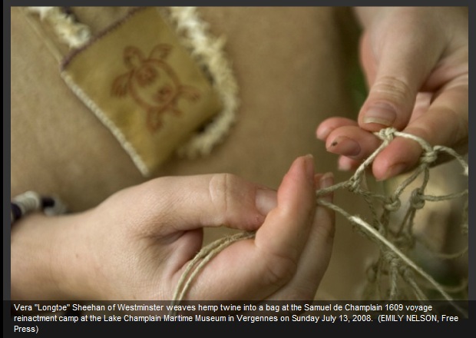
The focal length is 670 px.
Along the camera's viewing axis, the beaded bracelet is 36 centimetres out.
Along the camera's viewing axis, the spot at (77, 94) is 36 centimetres out.
Along the camera's viewing axis, the spot at (73, 41) is 35 centimetres out.
Along the camera's viewing axis, the spot at (36, 152) is 37 centimetres out.
Along the camera's viewing axis, the spot at (128, 130) is 37 centimetres out.
The distance of the spot at (36, 152) from the beaded bracelet at pixel (34, 205) is about 3 centimetres.
The straight-line distance between the spot at (128, 130) and the spot at (77, 94) is 3 centimetres.
